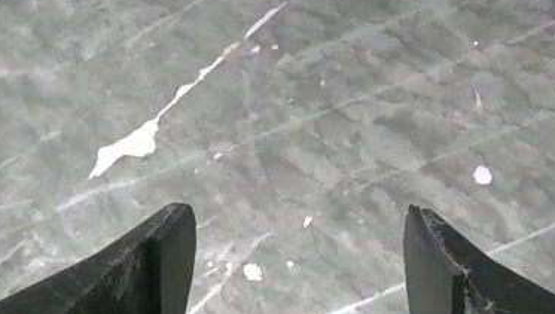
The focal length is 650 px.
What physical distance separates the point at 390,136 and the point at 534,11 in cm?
7.6

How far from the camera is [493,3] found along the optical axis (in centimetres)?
25.5

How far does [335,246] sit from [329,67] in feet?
0.247

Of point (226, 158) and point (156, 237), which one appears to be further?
point (226, 158)

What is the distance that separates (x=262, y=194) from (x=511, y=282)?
0.562 ft

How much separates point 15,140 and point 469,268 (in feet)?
0.858

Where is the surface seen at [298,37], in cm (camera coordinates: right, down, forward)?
(0.9, -5.2, 27.9)

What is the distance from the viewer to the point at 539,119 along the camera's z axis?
234 millimetres

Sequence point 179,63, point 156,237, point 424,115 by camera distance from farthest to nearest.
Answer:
point 179,63, point 424,115, point 156,237

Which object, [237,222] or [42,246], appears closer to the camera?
[237,222]

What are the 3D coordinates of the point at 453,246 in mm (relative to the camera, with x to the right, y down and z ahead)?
(31, 16, 112)

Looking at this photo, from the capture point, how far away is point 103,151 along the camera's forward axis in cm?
29.4

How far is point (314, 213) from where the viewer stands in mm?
252

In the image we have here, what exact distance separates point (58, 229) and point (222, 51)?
0.105m

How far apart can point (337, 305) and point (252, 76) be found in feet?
0.342

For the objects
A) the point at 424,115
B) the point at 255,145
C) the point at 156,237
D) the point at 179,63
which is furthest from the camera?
the point at 179,63

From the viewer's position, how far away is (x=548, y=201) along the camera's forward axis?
22.5 centimetres

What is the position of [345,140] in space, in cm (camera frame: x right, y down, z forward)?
(2.8, -0.7, 25.7)

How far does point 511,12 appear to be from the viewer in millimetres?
251

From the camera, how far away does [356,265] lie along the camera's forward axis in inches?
9.47

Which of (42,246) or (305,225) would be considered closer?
(305,225)

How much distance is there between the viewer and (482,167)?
23.6cm

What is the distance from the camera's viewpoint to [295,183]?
0.849ft
